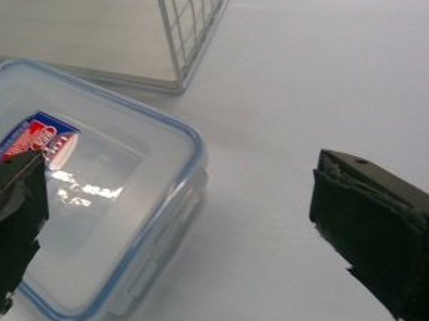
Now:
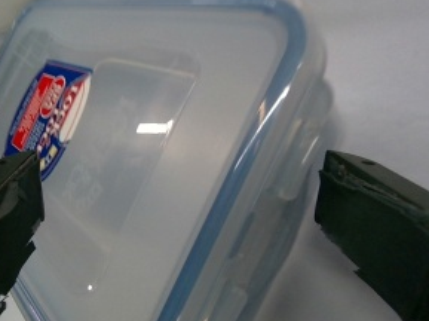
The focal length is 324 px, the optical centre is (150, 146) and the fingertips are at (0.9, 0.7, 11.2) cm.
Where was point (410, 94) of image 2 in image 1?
[239, 187]
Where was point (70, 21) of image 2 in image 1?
[60, 90]
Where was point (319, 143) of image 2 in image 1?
[197, 202]
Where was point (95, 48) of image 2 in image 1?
[80, 117]
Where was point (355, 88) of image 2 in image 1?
[216, 178]
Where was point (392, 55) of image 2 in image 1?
[235, 166]
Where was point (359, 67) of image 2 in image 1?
[220, 168]
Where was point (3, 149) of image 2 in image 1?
out of view
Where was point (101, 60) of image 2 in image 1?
[86, 126]
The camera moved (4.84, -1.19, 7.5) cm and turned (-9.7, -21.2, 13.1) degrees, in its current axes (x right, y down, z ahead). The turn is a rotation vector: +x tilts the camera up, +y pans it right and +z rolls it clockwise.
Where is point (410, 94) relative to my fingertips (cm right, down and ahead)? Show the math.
Same point in image 1: (239, 187)
Lens distortion: small
With the camera's turn undone = (239, 187) rotated by (9.7, 21.2, -13.1) degrees = (391, 93)
Shift in x = 391 − 410 = -19 px
Pixels from centre = 391 − 150 = 241 px
Depth = (focal length × move right − pixels from centre × move ahead) ÷ shift = (324 × 4.84 − 241 × 7.5) ÷ (-19) = (1568.16 − 1807.5) ÷ (-19) = -239.34 ÷ (-19) = 12.6 cm
Right of the camera = (x − centre x) × depth ÷ focal length = (410 − 150) × 12.6 ÷ 324 = 10.1 cm
Down from the camera = (y − centre y) × depth ÷ focal length = (94 − 146) × 12.6 ÷ 324 = -2.0 cm
Offset = (right, down, depth) − fingertips = (10.1, -2.0, 12.6) − (0.9, 0.7, 11.2) = (9.2, -2.7, 1.4) cm
Would closing now pinch that exact spot? no
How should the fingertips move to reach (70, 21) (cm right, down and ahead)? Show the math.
Same point in image 1: (60, 90)
Lens distortion: small
With the camera's turn undone = (60, 90) rotated by (9.7, 21.2, -13.1) degrees = (164, 43)
Shift in x = 164 − 70 = 94 px
Pixels from centre = 164 − 150 = 14 px
Depth = (focal length × move right − pixels from centre × move ahead) ÷ shift = (324 × 4.84 − 14 × 7.5) ÷ 94 = (1568.16 − 105) ÷ 94 = 1463.16 ÷ 94 = 15.6 cm
Right of the camera = (x − centre x) × depth ÷ focal length = (70 − 150) × 15.6 ÷ 324 = -3.9 cm
Down from the camera = (y − centre y) × depth ÷ focal length = (21 − 146) × 15.6 ÷ 324 = -6.0 cm
Offset = (right, down, depth) − fingertips = (-3.9, -6.0, 15.6) − (0.9, 0.7, 11.2) = (-4.8, -6.7, 4.4) cm
Would closing now pinch that exact spot? no
